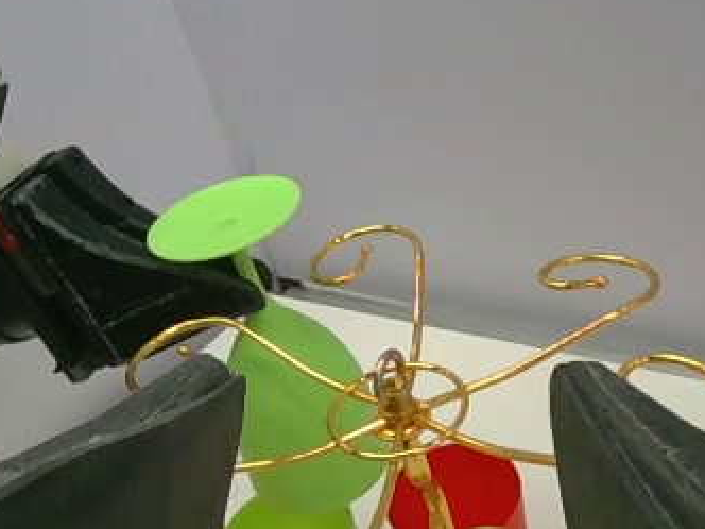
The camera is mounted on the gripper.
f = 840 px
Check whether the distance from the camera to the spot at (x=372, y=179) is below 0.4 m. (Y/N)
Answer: N
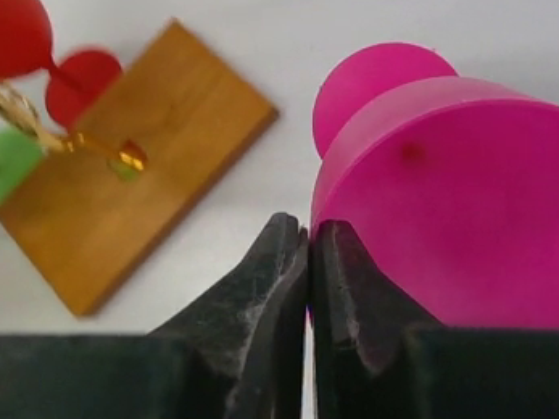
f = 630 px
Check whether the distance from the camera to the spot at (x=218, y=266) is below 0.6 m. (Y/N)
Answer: Y
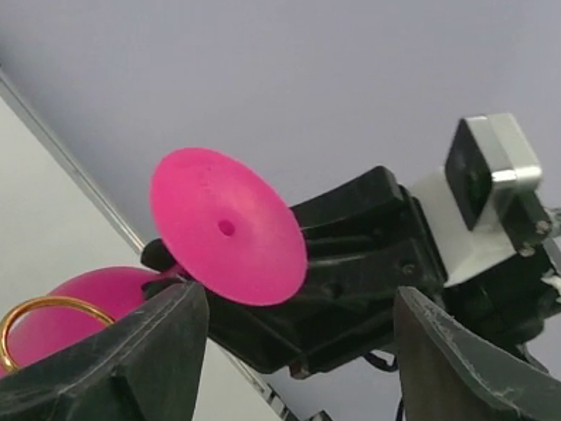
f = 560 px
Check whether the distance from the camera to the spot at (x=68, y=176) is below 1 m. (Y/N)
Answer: Y
